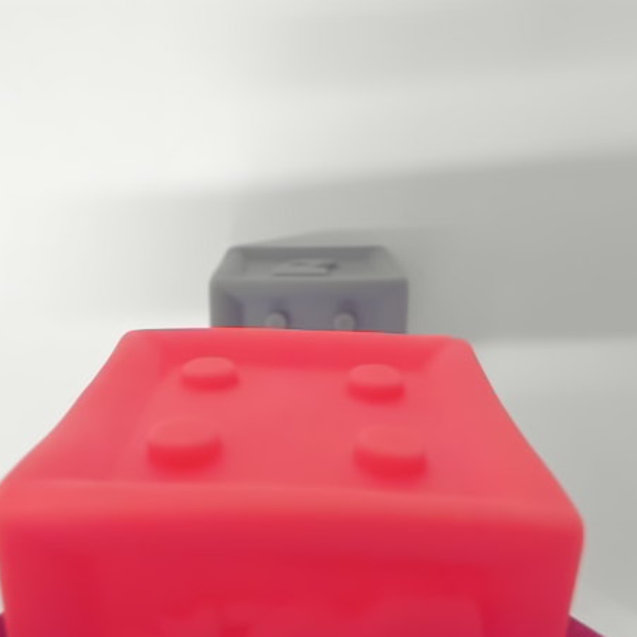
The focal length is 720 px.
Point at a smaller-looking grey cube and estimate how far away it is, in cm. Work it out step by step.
Location: (311, 288)
Edge pixels: (209, 287), (407, 289)
Apparent span = √((407 - 209)² + (289 - 287)²) = 198 px
Actual span ≈ 5.4 cm
Distance from the camera = focal length · actual span / apparent span = 720 · 5.4 / 198 = 19.6 cm
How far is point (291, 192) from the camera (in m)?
0.240
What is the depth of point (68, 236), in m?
0.245
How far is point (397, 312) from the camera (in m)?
0.198
